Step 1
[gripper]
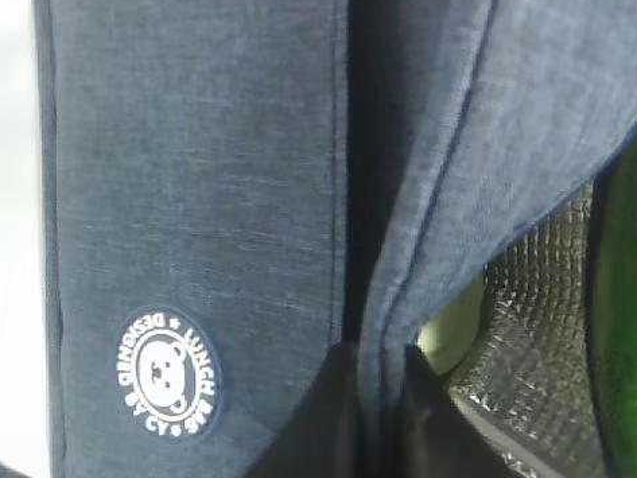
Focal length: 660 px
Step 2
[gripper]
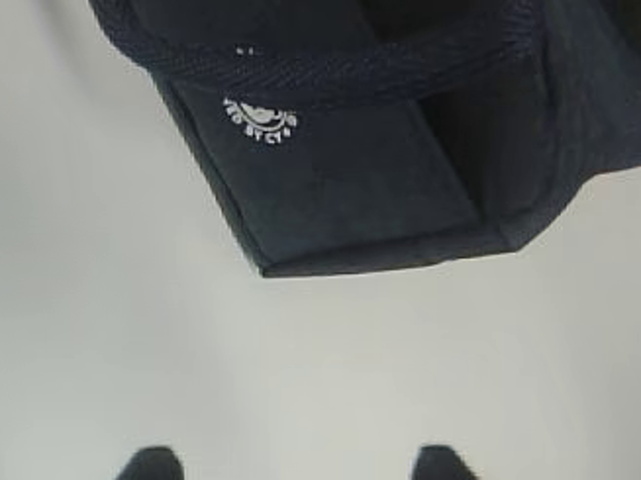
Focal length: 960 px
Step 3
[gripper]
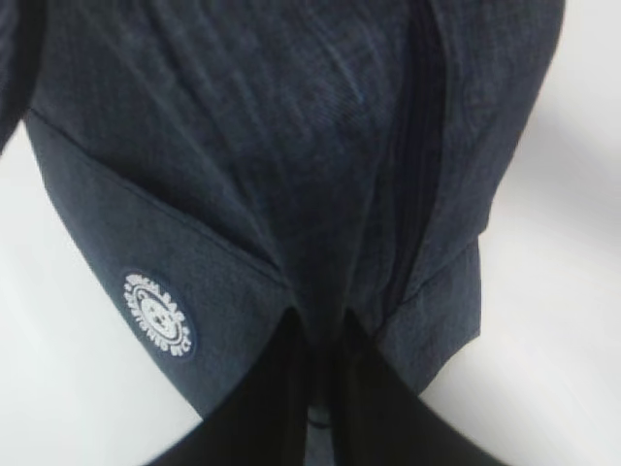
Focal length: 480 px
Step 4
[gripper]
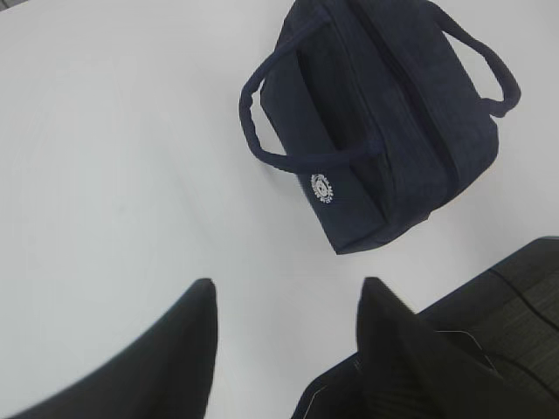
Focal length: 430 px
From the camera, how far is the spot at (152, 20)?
56.5 centimeters
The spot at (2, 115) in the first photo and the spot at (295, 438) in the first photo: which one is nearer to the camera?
The spot at (295, 438) in the first photo
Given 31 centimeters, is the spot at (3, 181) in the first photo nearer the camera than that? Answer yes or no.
Yes
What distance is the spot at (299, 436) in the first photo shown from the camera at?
8.9 centimeters
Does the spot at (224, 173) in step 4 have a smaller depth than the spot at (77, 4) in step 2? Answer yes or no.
No
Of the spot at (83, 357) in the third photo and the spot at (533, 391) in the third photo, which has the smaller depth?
The spot at (533, 391) in the third photo
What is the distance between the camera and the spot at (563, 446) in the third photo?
17.3 centimeters
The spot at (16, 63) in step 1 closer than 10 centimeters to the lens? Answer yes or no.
No
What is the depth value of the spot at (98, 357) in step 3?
21.0 centimeters
